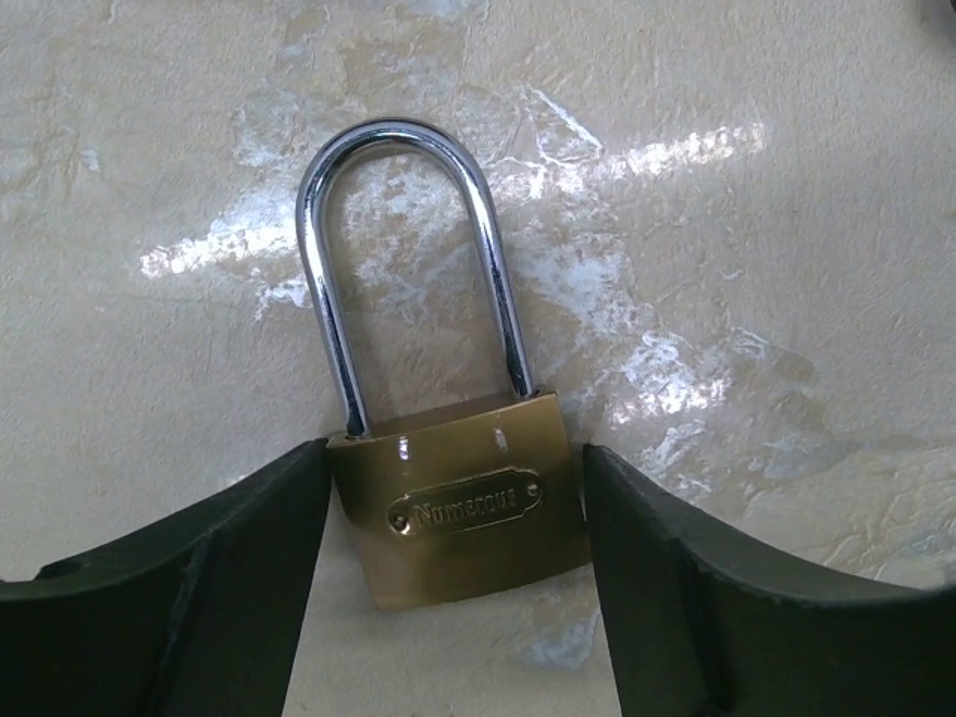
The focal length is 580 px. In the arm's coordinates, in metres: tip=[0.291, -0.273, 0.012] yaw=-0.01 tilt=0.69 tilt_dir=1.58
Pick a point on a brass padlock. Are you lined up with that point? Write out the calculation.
Brass padlock: at (459, 496)
Going straight down, the gripper lands at: (455, 459)
Gap right in the image ≈ 0.002 m
Gap up in the image ≈ -0.004 m
Image right, in the arm's axes = (cos(yaw), sin(yaw)) = (cos(-0.01), sin(-0.01)) = (1.000, -0.010)
Image up, in the arm's axes = (-sin(yaw), cos(yaw)) = (0.010, 1.000)
Move = gap right · image right + gap up · image up = 0.002 · (1.000, -0.010) + (-0.004) · (0.010, 1.000) = (0.002, -0.004) m
New position = tip + move = (0.291, -0.273) + (0.002, -0.004) = (0.293, -0.277) m
Length of the move = √(0.002² + (-0.004)²) = 0.004 m
Lined up (within 0.02 m)? 0.004 < 0.02, so yes
